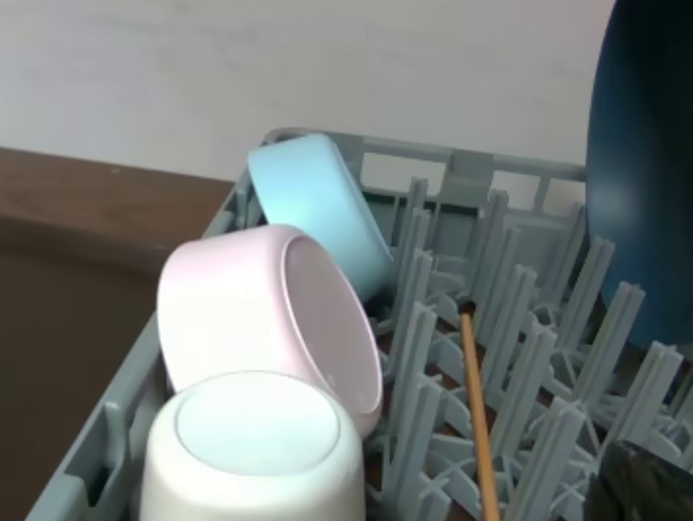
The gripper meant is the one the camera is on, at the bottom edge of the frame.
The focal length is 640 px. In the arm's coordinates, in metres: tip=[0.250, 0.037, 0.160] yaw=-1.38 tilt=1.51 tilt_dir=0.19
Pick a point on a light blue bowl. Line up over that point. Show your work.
Light blue bowl: pixel (308, 192)
Where the gripper would land: below the image
Offset right in the image ≈ 0.023 m
Offset up in the image ≈ 0.250 m
Image right, in the arm's axes = (cos(yaw), sin(yaw)) = (cos(-1.38), sin(-1.38)) = (0.190, -0.982)
Image up, in the arm's axes = (-sin(yaw), cos(yaw)) = (0.982, 0.190)
Move = offset right * image right + offset up * image up = 0.023 * (0.190, -0.982) + 0.250 * (0.982, 0.190) = (0.250, 0.025) m
Target = tip + move = (0.250, 0.037) + (0.250, 0.025) = (0.500, 0.062) m
Distance to move = sqrt(0.250^2 + 0.025^2) = 0.251 m
Lined up to begin with (within 0.02 m)? 0.251 >= 0.02, so no
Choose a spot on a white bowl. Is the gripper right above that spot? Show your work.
White bowl: pixel (261, 310)
Where the gripper would land: below the image
Offset right in the image ≈ 0.000 m
Offset up in the image ≈ 0.136 m
Image right, in the arm's axes = (cos(yaw), sin(yaw)) = (cos(-1.38), sin(-1.38)) = (0.190, -0.982)
Image up, in the arm's axes = (-sin(yaw), cos(yaw)) = (0.982, 0.190)
Move = offset right * image right + offset up * image up = 0.000 * (0.190, -0.982) + 0.136 * (0.982, 0.190) = (0.134, 0.026) m
Target = tip + move = (0.250, 0.037) + (0.134, 0.026) = (0.384, 0.063) m
Distance to move = sqrt(0.134^2 + 0.026^2) = 0.136 m
Lined up (within 0.02 m)? 0.136 >= 0.02, so no
